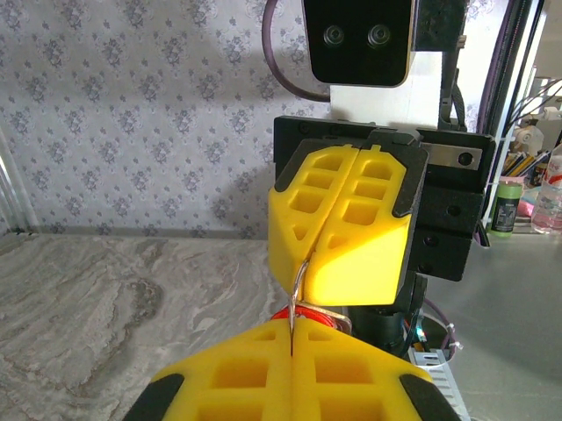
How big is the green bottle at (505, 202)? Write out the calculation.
Real span ≈ 10.6 cm
Edge pixels: (499, 232), (511, 181)
Span in the image = √((511 - 499)² + (232 - 181)²) = 52 px
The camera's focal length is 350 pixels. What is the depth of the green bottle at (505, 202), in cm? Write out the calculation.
Distance from the camera = focal length · real span / span in the image = 350 · 10.6 / 52 = 71.3 cm
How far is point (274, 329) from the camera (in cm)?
8.2
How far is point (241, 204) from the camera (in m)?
0.767
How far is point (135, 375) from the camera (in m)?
0.430
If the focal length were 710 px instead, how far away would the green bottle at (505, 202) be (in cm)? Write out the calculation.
Distance from the camera = focal length · real span / span in the image = 710 · 10.6 / 52 = 144.7 cm
